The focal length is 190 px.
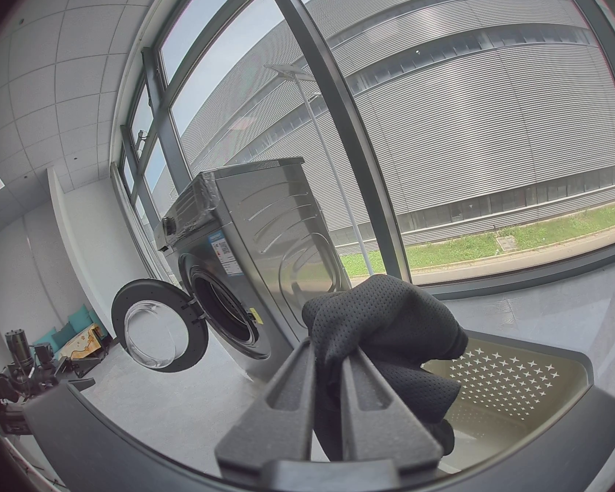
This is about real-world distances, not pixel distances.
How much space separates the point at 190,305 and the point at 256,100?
108.1 cm

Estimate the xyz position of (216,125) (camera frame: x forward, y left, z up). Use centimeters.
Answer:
(111.7, 65.0, 82.6)

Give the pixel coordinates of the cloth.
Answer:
[384, 323]

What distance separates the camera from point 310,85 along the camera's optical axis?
702 millimetres

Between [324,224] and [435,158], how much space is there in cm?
50.7

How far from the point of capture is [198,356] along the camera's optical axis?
0.727 metres

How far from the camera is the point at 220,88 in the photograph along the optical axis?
0.965 meters

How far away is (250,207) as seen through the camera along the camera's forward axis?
43.9cm

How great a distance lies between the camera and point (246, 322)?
1.755ft

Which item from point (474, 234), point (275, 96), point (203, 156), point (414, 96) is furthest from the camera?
point (203, 156)

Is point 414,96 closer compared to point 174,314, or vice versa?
point 414,96

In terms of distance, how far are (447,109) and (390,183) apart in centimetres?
37.2

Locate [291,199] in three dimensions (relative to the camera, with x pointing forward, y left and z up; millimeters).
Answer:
(564, 49, 139)

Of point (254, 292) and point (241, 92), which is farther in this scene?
point (241, 92)

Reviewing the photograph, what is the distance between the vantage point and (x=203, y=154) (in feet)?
4.293

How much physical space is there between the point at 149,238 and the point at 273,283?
3.817 metres

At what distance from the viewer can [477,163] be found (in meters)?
0.514

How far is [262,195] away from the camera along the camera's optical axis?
47.4 centimetres
